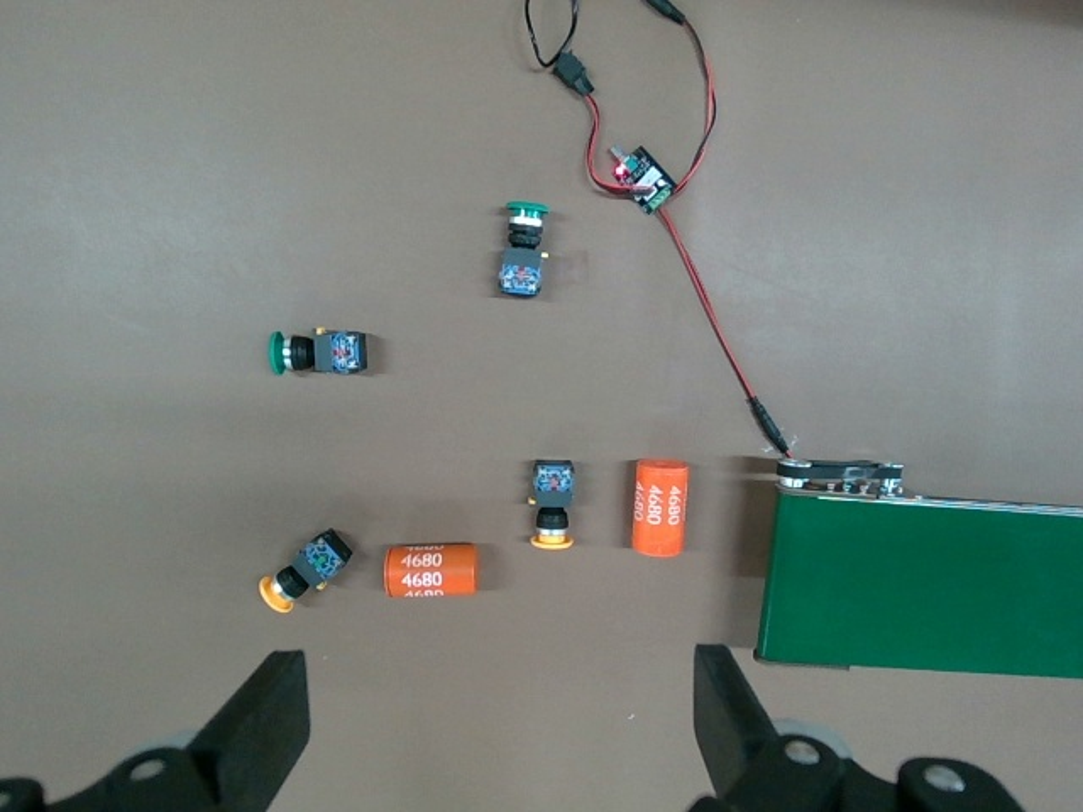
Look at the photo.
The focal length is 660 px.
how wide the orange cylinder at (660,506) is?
about 4.4 centimeters
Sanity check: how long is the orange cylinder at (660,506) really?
about 8.4 centimeters
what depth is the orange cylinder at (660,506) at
about 57.4 centimeters
